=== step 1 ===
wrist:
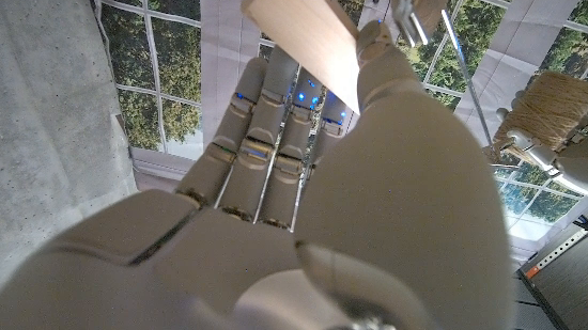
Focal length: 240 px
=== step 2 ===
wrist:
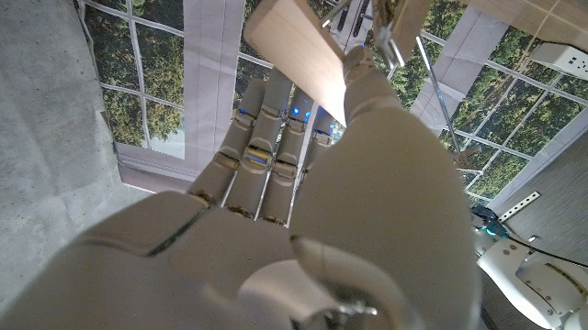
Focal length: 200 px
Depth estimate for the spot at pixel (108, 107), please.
67.8 centimetres

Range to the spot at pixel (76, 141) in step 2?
69.0 centimetres

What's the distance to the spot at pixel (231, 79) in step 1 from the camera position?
67.9 centimetres

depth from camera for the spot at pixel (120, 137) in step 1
82.8 centimetres

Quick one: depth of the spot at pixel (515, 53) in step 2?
61.0 centimetres

